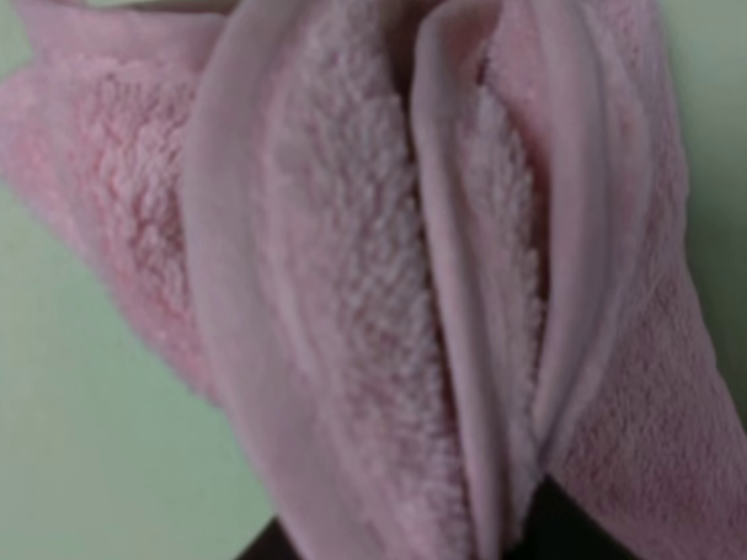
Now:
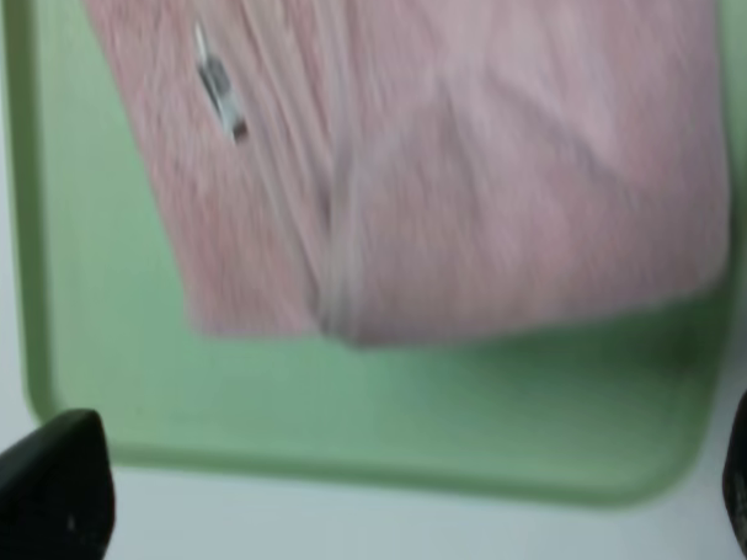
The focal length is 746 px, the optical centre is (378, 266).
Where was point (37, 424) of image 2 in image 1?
out of view
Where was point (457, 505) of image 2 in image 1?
out of view
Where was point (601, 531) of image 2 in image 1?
out of view
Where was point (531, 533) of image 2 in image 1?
out of view
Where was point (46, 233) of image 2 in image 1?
out of view
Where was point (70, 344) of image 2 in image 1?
out of view
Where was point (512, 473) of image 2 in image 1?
out of view
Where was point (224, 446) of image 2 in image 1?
out of view
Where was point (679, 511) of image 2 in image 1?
out of view
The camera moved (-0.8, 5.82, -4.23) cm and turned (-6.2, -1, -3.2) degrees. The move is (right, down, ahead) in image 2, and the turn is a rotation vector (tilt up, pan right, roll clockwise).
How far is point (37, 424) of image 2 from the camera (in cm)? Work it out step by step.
In image 1: out of view, so can't triangulate
Depth by eye: about 30.6 cm
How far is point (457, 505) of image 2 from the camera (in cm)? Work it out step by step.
In image 1: out of view, so can't triangulate
Depth by eye: about 31.0 cm
